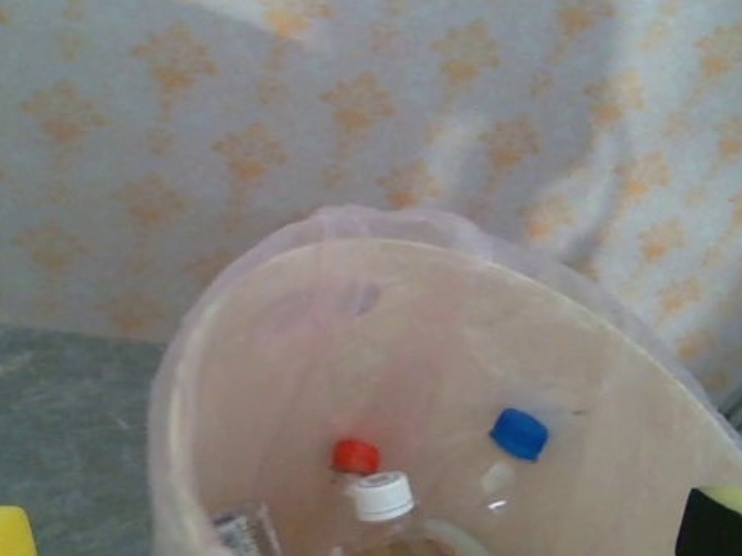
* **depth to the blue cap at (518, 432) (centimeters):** 37.2
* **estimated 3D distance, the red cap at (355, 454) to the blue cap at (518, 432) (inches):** 4.1
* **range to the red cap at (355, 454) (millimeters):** 418
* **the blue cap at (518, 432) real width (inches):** 1.1
